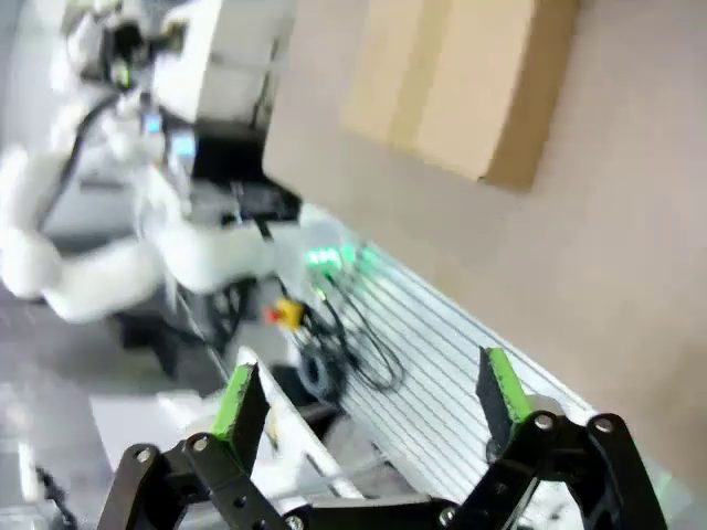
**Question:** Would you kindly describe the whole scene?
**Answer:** A black gripper with green pads is in the foreground of what looks like a robotics workspace. A cardboard box sits on a beige-brown surface beside a ridged metal panel with coiled black cables. White robot arms and other equipment appear blurred in the background.

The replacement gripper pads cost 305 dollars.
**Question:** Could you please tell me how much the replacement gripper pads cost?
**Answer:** 305 dollars

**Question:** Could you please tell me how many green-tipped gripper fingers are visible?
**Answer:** There are two green-tipped gripper fingers.

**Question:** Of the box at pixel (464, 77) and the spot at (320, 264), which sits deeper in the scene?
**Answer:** the spot at (320, 264)

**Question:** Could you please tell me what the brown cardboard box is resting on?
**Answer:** A flat, beige-brown surface.

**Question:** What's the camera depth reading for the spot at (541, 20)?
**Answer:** 12.4 in

